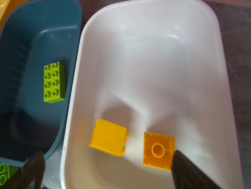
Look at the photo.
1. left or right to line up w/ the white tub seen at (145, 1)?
right
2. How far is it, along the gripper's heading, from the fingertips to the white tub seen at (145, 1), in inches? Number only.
5.6
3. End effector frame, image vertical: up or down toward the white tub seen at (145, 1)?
up
